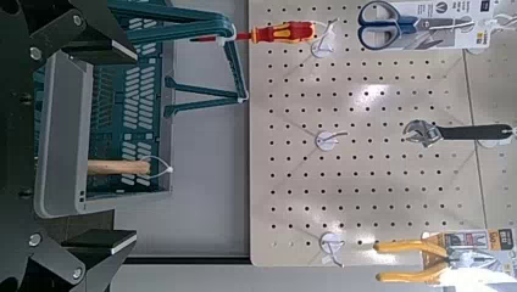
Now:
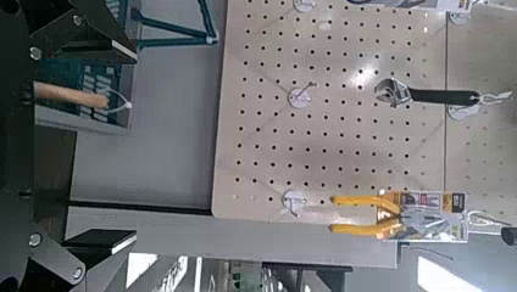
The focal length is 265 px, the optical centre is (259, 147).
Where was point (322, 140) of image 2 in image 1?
[353, 180]
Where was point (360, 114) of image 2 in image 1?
[388, 151]
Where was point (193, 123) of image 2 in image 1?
[224, 172]
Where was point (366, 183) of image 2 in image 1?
[402, 219]
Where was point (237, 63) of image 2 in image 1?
[262, 112]
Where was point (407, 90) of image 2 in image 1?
[437, 129]
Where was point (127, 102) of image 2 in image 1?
[168, 167]
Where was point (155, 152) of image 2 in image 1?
[190, 203]
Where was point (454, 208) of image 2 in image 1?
[503, 246]
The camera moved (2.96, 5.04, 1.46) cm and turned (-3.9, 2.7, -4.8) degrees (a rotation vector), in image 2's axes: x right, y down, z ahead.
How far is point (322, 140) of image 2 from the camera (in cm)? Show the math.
In image 1: (353, 180)
Lens distortion: small
Corrected for the turn = (353, 180) rotated by (3.9, -2.7, 4.8) degrees = (336, 169)
Disparity in y = 169 − 140 = 29 px
Pixels from centre = 169 − 147 = 22 px
Depth = (focal length × move down − pixels from centre × move ahead) ÷ disparity = (265 × 5.04 − 22 × 1.46) ÷ 29 = (1335.6 − 32.12) ÷ 29 = 1303.48 ÷ 29 = 44.9 cm
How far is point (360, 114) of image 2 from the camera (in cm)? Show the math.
In image 1: (388, 151)
Lens distortion: small
Corrected for the turn = (388, 151) rotated by (3.9, -2.7, 4.8) degrees = (373, 143)
Disparity in y = 143 − 114 = 29 px
Pixels from centre = 143 − 147 = -4 px
Depth = (focal length × move down − pixels from centre × move ahead) ÷ disparity = (265 × 5.04 − (-4) × 1.46) ÷ 29 = (1335.6 − (-5.84)) ÷ 29 = 1341.44 ÷ 29 = 46.3 cm
